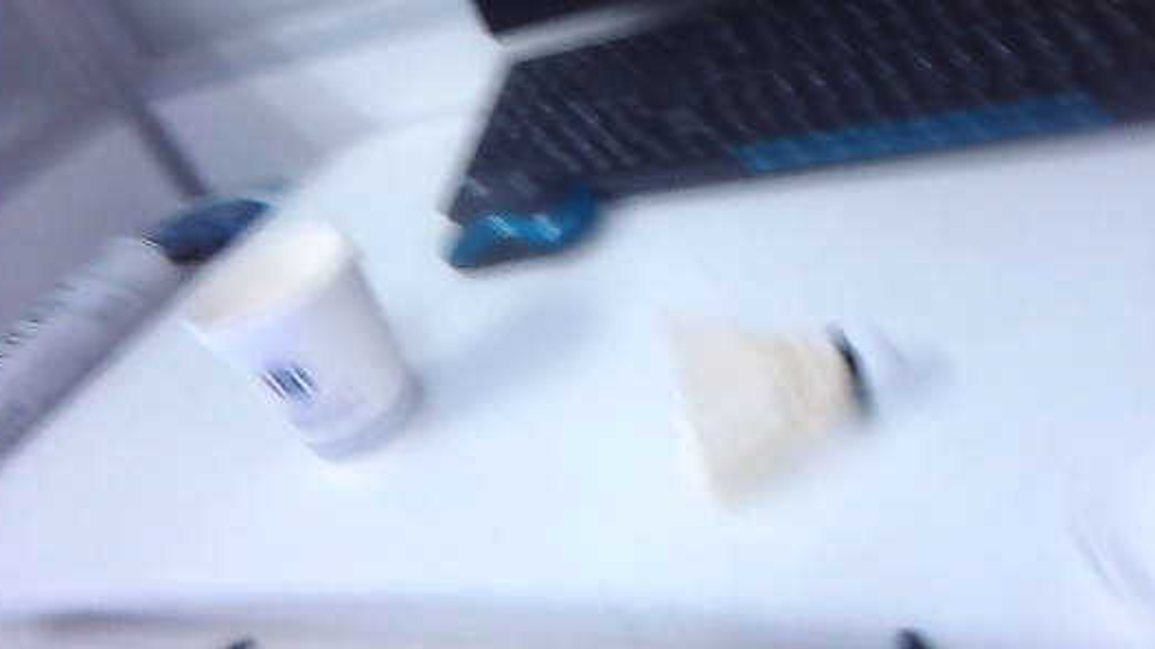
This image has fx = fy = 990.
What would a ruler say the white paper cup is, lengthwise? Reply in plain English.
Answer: I'd guess 10.7 centimeters.
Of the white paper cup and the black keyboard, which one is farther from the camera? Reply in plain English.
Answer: My answer is the black keyboard.
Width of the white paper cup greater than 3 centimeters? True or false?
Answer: True.
